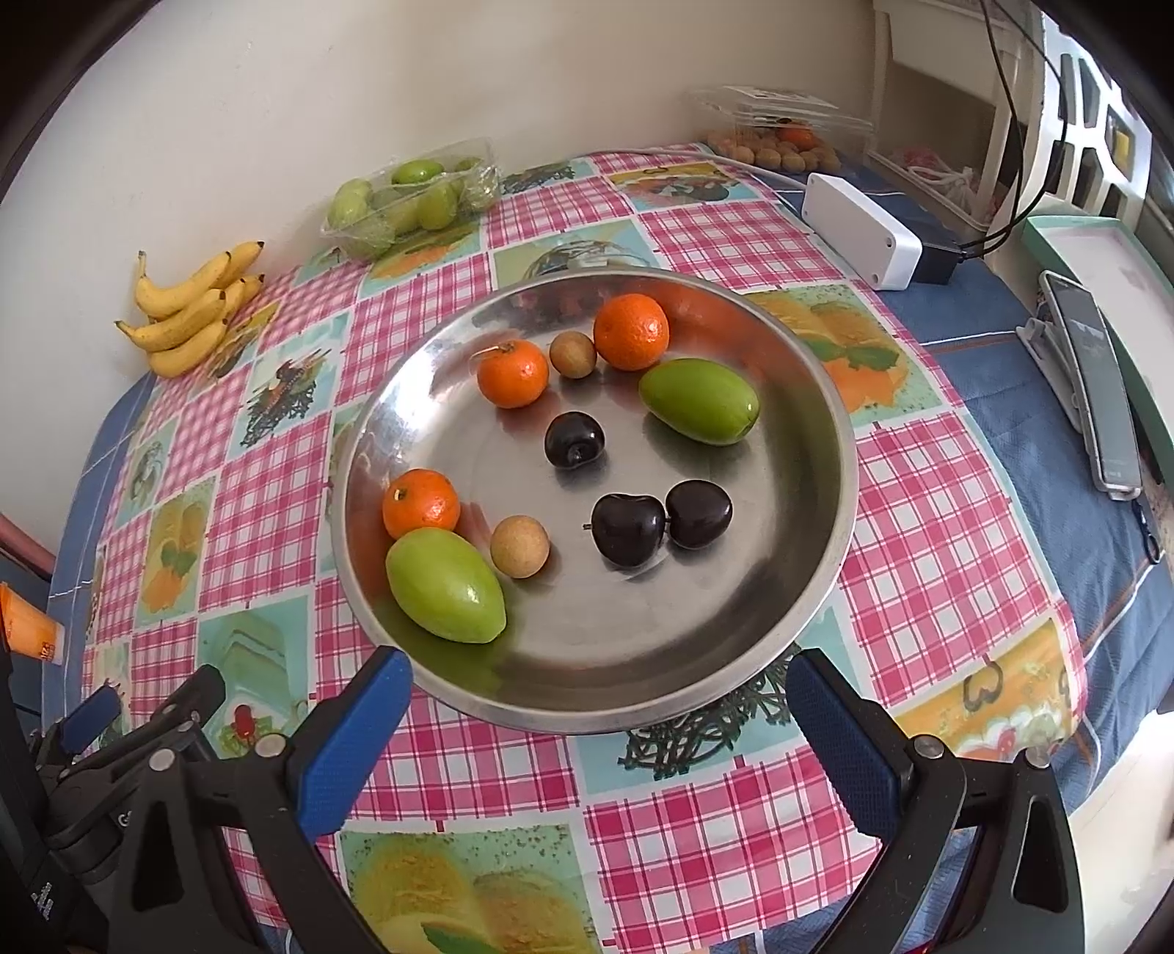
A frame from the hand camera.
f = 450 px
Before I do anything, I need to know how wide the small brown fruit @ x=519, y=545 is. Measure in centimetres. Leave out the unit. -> 2.5
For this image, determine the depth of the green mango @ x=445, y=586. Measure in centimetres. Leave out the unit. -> 16.0
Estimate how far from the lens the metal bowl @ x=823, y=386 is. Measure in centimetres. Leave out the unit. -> 17.2
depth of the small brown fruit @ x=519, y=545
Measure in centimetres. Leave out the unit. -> 17.4
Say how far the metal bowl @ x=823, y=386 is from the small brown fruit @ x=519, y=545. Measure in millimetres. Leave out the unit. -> 145
